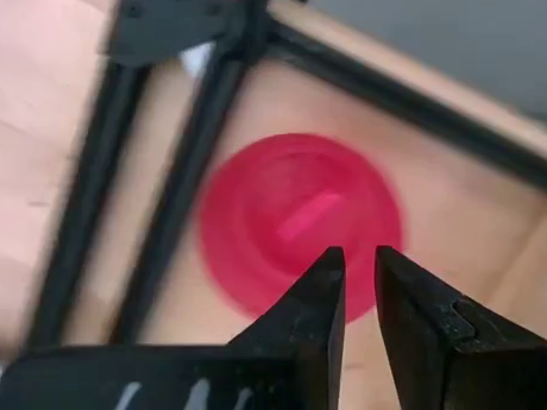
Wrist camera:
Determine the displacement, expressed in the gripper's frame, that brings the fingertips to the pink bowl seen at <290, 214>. left by 37 millimetres, then down by 45 millimetres, then forward by 149 millimetres
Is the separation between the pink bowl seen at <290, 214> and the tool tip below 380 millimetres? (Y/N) Y
